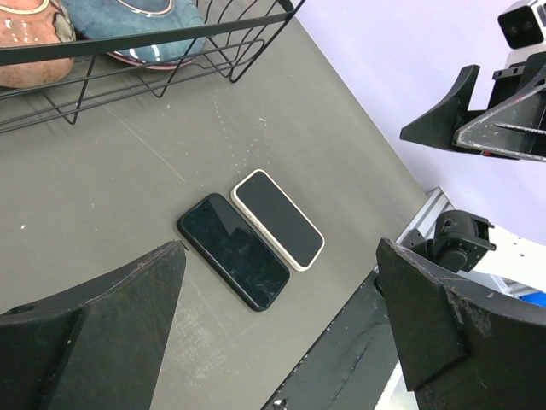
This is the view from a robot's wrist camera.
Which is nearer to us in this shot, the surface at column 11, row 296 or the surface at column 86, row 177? The surface at column 11, row 296, it seems.
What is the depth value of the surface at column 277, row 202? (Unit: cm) Its depth is about 48.4 cm.
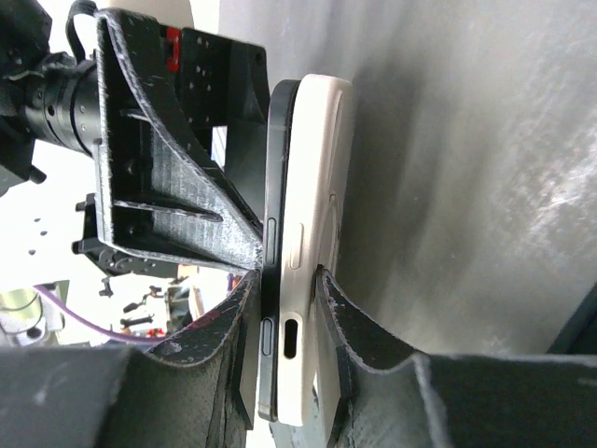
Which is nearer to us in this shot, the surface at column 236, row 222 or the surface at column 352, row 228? The surface at column 236, row 222, it seems.
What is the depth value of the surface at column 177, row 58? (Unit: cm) Its depth is about 17.2 cm.
